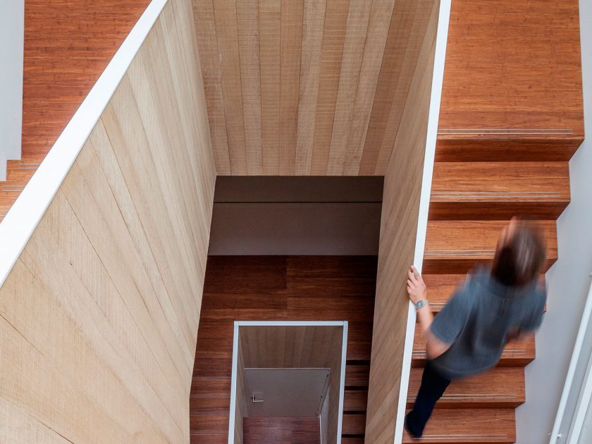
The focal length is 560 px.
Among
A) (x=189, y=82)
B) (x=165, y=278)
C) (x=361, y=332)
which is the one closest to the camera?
(x=165, y=278)

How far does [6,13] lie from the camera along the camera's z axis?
265 cm

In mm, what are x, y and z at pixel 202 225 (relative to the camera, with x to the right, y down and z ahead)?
(-577, 20, 3488)

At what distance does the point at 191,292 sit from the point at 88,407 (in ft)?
5.46

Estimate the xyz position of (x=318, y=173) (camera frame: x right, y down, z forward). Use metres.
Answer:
(0.17, -0.36, 4.10)

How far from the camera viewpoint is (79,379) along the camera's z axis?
1.40 m

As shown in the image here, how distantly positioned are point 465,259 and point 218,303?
312 cm

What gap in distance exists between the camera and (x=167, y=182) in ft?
7.84

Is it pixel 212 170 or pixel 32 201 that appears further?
pixel 212 170

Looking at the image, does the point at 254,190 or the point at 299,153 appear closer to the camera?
the point at 299,153

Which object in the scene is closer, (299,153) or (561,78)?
(561,78)

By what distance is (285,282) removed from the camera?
18.5ft

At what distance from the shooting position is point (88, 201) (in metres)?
1.44

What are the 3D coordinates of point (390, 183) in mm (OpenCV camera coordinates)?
(641, -260, 3820)

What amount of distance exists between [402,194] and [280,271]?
2.62 metres

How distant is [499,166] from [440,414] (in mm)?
1407

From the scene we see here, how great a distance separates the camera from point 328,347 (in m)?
5.81

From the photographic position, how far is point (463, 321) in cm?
224

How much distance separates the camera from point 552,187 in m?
3.00

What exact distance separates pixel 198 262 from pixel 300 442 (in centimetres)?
507

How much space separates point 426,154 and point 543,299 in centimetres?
78

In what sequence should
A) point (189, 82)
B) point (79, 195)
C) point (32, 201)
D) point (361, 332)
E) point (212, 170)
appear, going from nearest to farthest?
point (32, 201)
point (79, 195)
point (189, 82)
point (212, 170)
point (361, 332)

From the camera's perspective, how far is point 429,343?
7.88ft
